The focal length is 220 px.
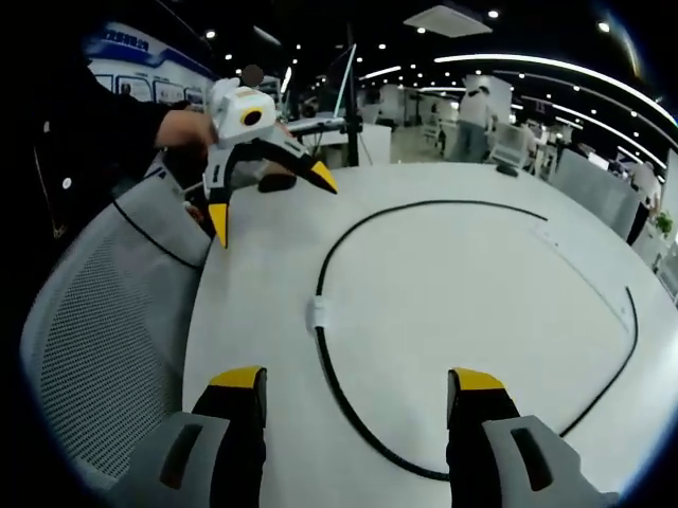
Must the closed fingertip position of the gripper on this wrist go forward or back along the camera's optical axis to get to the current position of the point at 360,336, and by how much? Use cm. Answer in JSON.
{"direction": "forward", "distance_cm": 7.2}

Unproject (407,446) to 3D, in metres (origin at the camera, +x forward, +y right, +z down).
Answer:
(0.116, 0.043, 0.132)

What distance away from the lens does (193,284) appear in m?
0.26

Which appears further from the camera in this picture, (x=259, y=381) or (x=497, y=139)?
(x=497, y=139)

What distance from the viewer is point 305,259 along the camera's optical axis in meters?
0.29

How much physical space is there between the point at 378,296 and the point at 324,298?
5.7cm

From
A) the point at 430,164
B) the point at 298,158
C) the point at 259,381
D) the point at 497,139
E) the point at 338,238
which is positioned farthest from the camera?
the point at 497,139

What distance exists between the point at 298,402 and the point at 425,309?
0.15 meters

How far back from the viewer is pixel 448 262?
0.27 metres

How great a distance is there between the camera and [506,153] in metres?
2.00

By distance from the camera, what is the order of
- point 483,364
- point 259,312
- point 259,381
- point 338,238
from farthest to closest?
point 338,238, point 259,312, point 483,364, point 259,381

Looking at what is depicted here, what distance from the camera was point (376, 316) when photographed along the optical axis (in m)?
0.21

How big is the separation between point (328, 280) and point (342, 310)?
0.05 m

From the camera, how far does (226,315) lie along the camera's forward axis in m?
0.22

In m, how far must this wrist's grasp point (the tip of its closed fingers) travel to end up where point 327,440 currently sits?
0.07

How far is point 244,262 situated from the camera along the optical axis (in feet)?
0.95

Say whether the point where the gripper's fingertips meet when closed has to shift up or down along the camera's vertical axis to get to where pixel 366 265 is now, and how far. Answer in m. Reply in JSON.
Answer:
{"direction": "up", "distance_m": 0.058}

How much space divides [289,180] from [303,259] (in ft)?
1.00

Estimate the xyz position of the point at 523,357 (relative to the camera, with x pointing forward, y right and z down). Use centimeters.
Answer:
(15.4, 17.3, 9.3)

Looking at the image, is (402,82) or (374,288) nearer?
(374,288)

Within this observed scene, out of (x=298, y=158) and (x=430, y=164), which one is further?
(x=430, y=164)

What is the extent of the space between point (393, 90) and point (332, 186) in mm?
5554

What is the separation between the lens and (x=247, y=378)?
0.275ft

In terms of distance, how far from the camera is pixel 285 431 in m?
0.13

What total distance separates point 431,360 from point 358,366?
0.06 m

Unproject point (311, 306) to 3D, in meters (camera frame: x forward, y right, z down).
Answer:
(0.228, -0.037, 0.046)

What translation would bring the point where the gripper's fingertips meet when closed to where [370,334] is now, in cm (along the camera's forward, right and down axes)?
(7.2, 1.7, 0.5)
